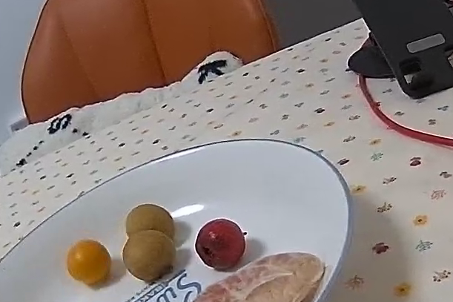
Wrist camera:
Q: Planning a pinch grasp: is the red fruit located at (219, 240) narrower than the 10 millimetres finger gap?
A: no
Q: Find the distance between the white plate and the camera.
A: 268 millimetres
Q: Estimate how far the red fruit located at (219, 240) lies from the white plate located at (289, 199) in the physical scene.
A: 40 millimetres
